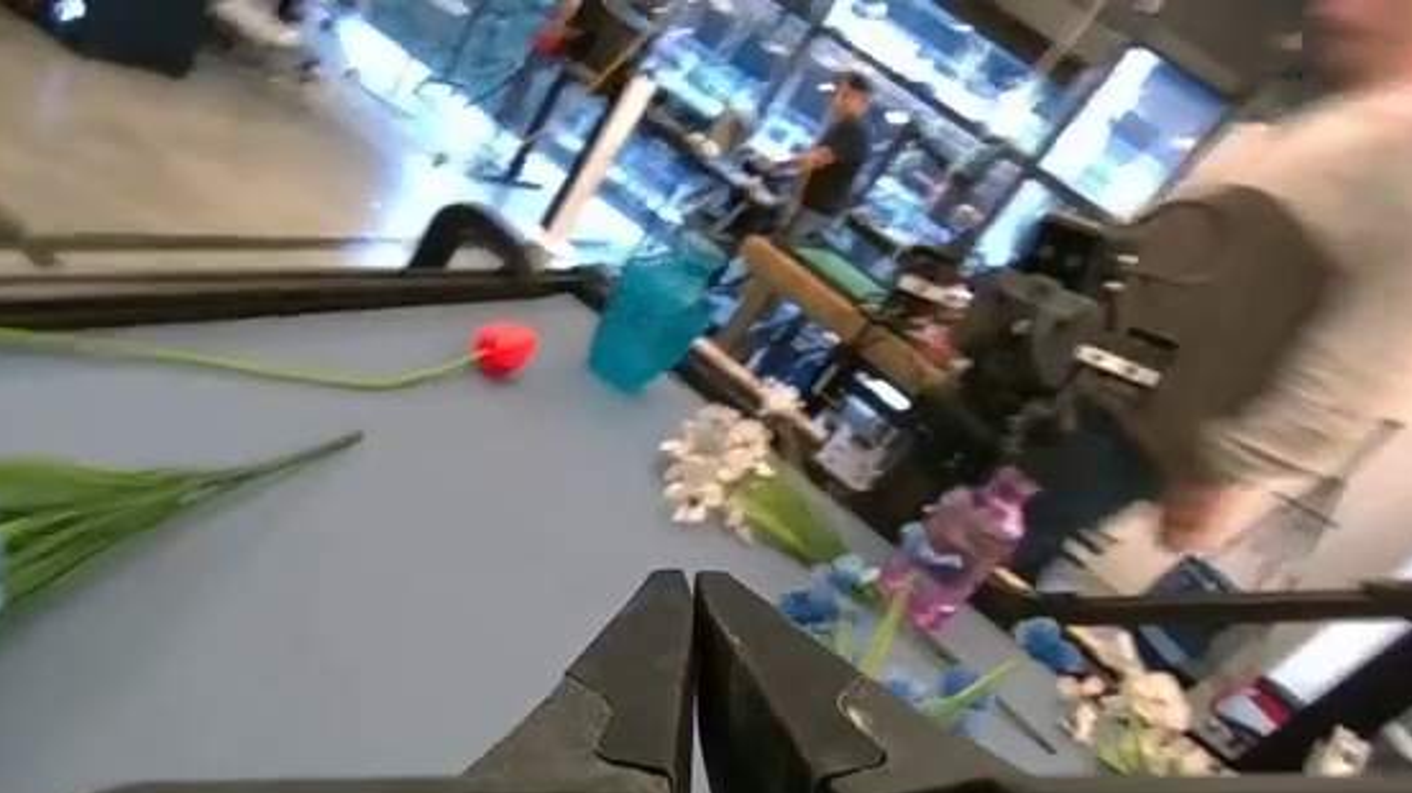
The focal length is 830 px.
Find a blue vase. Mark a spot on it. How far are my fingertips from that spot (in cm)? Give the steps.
Where the fingertips would meet: at (691, 614), depth ~ 11.0 cm
Blue vase: at (653, 318), depth ~ 63.3 cm
Ahead = object depth - fingertip depth = 63.3 - 11.0 = 52.3 cm
Right of the fingertips ~ 1.9 cm
Down from the fingertips ~ -13.4 cm
Straight-line distance = sqrt(ahead**2 + right**2 + down**2) = sqrt(52.3**2 + 1.9**2 + (-13.4)**2) = 54.0 cm
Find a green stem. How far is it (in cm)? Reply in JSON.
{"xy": [62, 344], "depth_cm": 34.5}
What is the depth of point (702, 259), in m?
0.633
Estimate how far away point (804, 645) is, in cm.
8.2
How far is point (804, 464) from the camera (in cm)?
75.4
